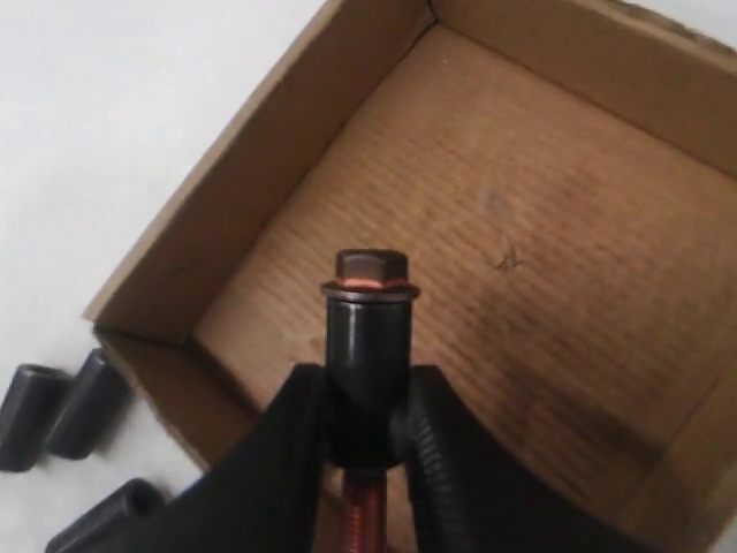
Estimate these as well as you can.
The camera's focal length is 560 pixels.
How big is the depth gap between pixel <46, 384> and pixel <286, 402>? 0.103 meters
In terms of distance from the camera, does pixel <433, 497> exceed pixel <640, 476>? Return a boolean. False
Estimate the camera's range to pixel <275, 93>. 0.173 meters
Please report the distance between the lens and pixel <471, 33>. 0.188 meters
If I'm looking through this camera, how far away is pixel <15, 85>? 0.259 meters
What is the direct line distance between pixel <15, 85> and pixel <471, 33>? 0.208 meters
